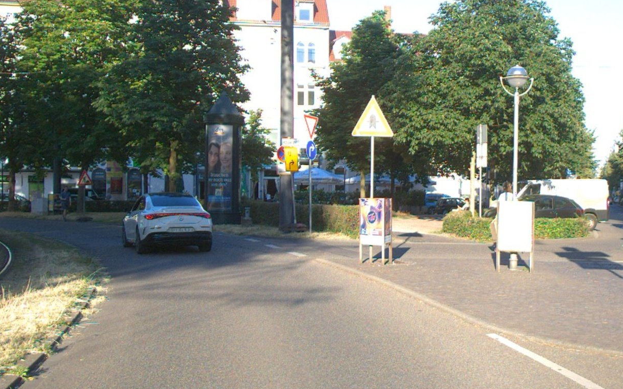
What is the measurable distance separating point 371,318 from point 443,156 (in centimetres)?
2580

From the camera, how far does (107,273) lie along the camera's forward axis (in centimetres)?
1696

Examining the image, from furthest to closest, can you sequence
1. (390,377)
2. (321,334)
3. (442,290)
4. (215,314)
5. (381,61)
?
1. (381,61)
2. (442,290)
3. (215,314)
4. (321,334)
5. (390,377)

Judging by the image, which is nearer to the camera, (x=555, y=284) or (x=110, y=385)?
(x=110, y=385)

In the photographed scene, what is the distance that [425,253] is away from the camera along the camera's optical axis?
2049cm

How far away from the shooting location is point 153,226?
1986cm

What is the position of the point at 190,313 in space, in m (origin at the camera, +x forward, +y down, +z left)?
(10.90, 1.48, 1.57)

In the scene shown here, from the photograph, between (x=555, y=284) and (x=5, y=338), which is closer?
(x=5, y=338)

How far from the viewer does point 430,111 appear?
31521 mm

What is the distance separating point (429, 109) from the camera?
3461 centimetres

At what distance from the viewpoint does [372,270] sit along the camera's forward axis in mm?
15547

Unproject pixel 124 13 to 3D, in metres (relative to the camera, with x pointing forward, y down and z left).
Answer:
(45.36, -9.30, 10.00)

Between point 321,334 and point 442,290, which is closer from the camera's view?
point 321,334

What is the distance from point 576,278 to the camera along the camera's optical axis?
14658 mm

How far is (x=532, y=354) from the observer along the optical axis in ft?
25.6

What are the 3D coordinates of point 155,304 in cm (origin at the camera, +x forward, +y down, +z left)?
(1186, 148, 218)

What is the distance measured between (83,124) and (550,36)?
24.9 m

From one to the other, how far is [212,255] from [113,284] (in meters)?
6.37

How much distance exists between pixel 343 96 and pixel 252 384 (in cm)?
3431

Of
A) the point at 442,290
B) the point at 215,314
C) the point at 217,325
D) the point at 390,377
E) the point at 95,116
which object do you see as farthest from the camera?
the point at 95,116

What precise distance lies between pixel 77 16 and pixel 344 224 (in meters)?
25.6

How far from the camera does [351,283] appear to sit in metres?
14.1

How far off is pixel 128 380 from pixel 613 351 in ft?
14.6
